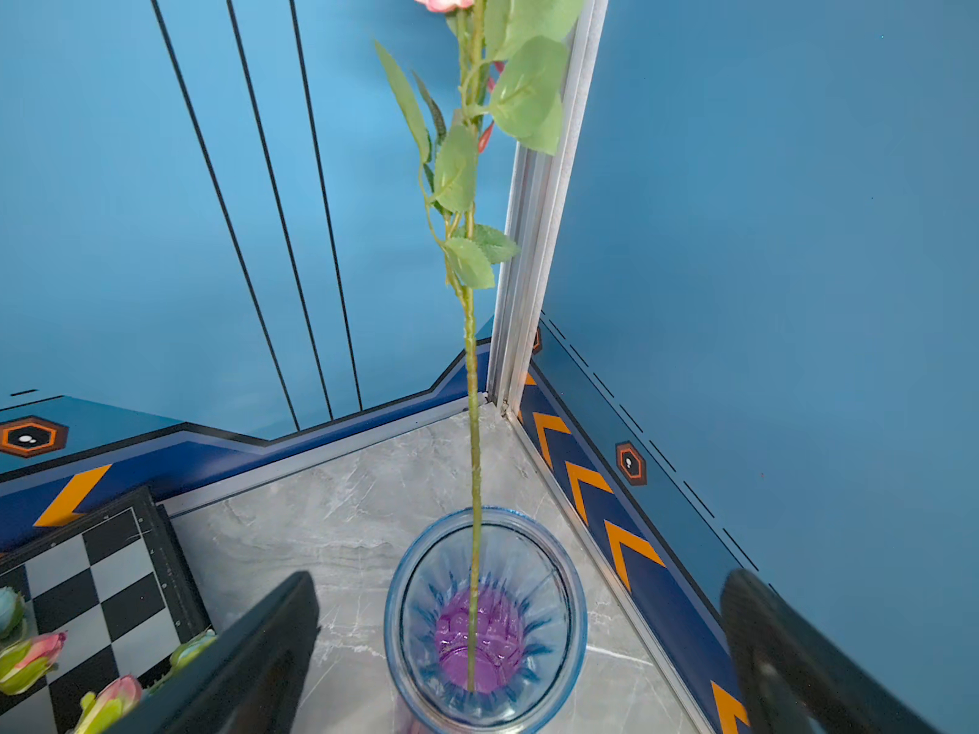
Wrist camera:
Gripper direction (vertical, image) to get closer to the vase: down.
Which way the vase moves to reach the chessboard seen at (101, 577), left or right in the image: left.
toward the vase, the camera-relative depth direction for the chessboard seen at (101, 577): closer
